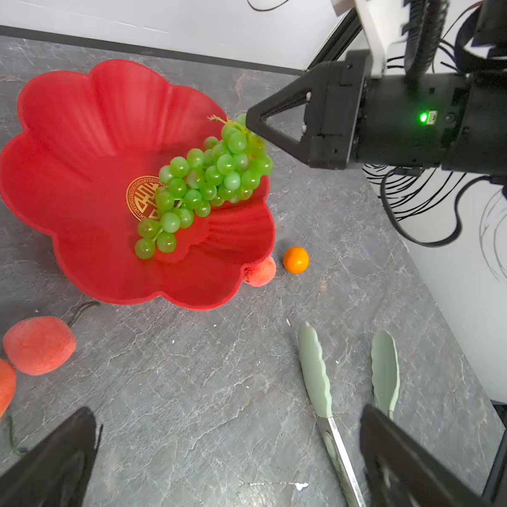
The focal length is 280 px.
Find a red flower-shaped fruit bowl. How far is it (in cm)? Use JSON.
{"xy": [109, 122], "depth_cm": 31.0}
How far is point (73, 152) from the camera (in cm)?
28.0
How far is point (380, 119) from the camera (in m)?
0.190
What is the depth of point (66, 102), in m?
0.271
